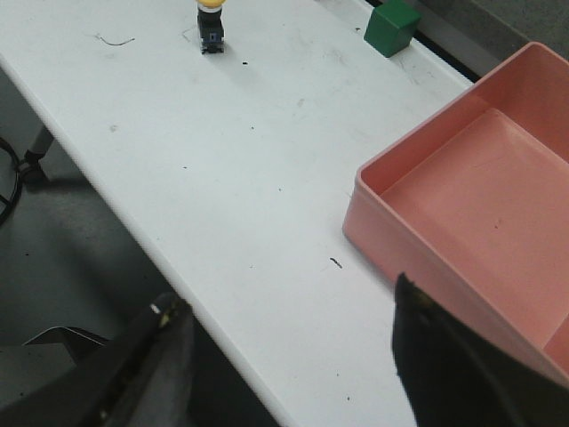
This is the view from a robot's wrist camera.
**Question:** On which side, left or right, of the fingers is the pink bin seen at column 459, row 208?
**Answer:** right

**Question:** Quick one: depth of the pink bin? Measure in mm. Leave out the unit.
**Answer:** 491

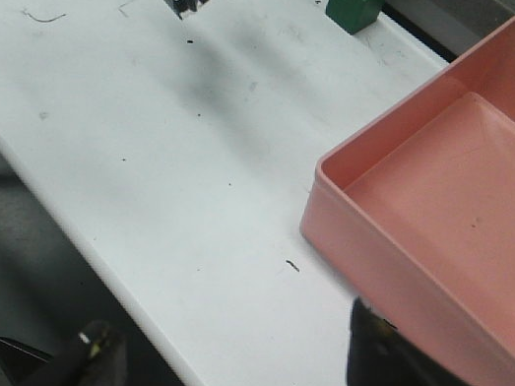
**Question:** On which side, left or right, of the fingers is the pink bin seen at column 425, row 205?
**Answer:** right

**Question:** Quick one: depth of the pink bin? Measure in mm. Leave out the unit.
**Answer:** 483

